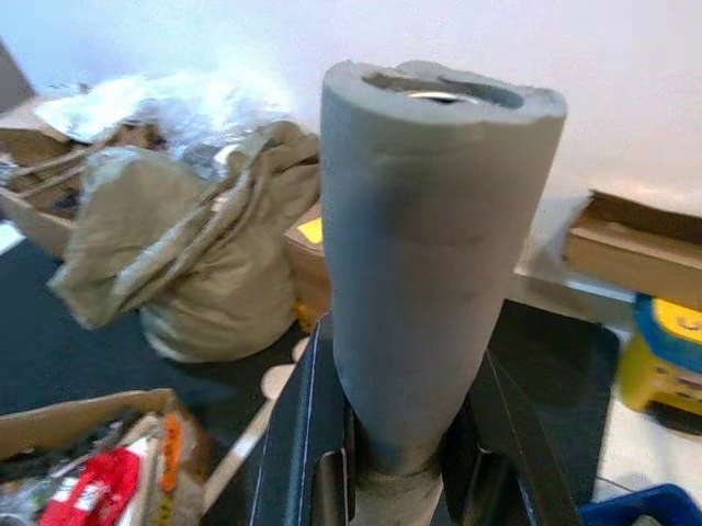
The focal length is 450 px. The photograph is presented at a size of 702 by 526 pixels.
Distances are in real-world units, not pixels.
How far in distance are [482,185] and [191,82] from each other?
121.4 cm

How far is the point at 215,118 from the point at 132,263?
0.377 m

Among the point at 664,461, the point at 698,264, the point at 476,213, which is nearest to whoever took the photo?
the point at 476,213

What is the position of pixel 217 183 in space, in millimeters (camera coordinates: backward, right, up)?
(-895, -268, 152)

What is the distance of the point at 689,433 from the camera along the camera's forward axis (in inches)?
32.17

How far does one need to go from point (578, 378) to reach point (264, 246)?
0.714 meters

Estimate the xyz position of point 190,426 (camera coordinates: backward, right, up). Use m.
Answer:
(-0.872, -0.316, -0.332)

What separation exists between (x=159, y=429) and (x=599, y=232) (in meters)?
0.851

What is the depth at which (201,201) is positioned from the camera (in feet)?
2.892

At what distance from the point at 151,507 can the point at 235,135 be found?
2.375 ft

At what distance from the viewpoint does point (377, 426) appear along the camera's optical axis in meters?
0.069

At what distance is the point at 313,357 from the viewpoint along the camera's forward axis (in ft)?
0.250

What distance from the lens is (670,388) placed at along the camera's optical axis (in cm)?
78.2

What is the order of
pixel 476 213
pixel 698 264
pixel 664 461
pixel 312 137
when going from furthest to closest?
pixel 312 137, pixel 664 461, pixel 698 264, pixel 476 213

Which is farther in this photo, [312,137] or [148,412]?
[312,137]

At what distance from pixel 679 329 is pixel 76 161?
50.95 inches

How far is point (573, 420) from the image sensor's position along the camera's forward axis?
34.40 inches

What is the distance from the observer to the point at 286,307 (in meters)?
1.025

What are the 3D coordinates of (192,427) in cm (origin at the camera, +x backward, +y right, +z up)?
(-88.2, -31.5, -33.8)

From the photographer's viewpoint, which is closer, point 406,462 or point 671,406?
point 406,462

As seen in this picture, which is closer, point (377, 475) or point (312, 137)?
point (377, 475)

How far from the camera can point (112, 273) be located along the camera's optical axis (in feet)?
2.781

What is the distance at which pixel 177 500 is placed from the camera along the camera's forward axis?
771 millimetres
